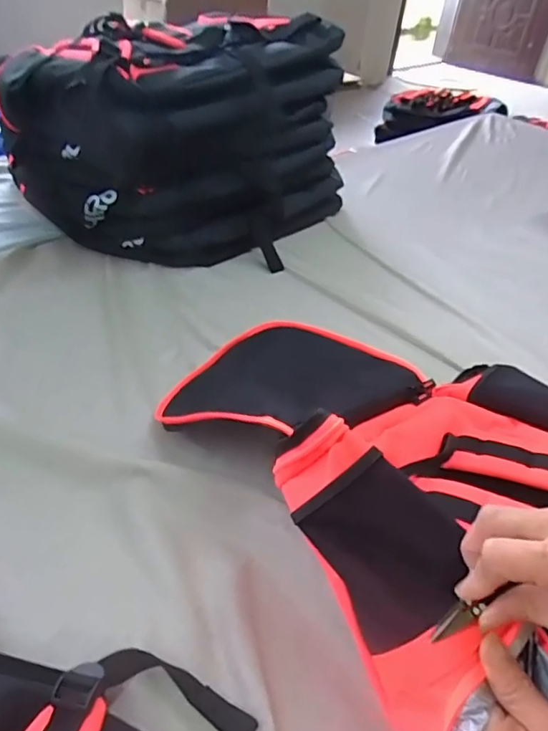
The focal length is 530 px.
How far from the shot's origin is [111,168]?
79.6 cm

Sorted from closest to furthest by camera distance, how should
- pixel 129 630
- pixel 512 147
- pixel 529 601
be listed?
pixel 529 601 → pixel 129 630 → pixel 512 147

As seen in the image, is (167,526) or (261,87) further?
(261,87)

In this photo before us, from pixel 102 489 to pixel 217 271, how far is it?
45.7cm

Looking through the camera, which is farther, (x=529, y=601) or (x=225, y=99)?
(x=225, y=99)

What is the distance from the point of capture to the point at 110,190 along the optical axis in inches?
32.27

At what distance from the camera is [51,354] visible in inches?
27.53

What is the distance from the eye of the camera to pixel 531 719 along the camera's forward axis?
31.1 cm

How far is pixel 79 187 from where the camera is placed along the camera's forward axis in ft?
2.768

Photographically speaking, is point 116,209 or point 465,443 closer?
point 465,443

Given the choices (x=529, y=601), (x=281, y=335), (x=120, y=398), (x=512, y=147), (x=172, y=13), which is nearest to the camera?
(x=529, y=601)

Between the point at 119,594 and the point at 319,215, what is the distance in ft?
2.531

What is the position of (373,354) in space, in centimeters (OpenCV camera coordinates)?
(13.1, -1.4, 69.8)

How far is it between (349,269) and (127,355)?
405mm

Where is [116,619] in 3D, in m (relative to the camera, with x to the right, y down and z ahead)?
(-0.139, 0.224, 0.457)

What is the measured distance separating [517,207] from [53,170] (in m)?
0.916

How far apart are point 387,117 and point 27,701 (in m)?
2.395

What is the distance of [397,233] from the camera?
1.020 meters

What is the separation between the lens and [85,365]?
683mm

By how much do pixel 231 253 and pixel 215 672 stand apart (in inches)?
25.58

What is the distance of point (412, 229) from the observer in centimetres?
103.9

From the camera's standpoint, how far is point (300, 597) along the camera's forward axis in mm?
477

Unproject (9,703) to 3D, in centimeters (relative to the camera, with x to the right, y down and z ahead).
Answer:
(-19.2, 24.5, 37.3)
